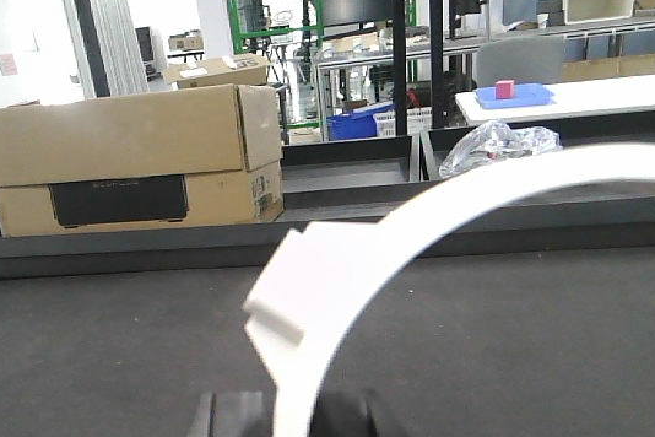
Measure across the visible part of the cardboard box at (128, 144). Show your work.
Physical span ≈ 21.3 cm
Edges: (124, 97), (135, 228)
Apparent span = √((135 - 124)² + (228 - 97)²) = 131 px
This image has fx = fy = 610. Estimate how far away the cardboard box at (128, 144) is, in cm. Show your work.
Depth = focal length · physical span / apparent span = 610 · 21.3 / 131 = 99.2 cm
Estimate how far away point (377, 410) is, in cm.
10.2
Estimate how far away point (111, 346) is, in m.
0.822
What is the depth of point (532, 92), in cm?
205.8
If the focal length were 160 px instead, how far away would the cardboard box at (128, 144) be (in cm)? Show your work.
Depth = focal length · physical span / apparent span = 160 · 21.3 / 131 = 26.0 cm
